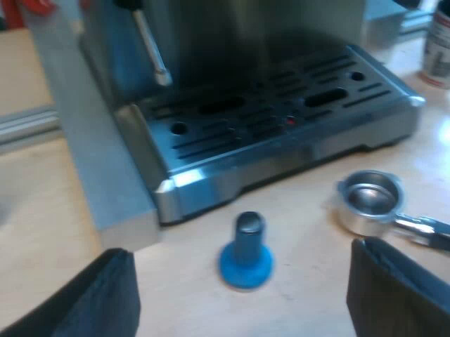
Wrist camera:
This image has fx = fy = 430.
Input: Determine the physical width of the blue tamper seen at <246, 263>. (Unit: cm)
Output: ~4.2 centimetres
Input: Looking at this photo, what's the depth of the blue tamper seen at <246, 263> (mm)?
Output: ~369 millimetres
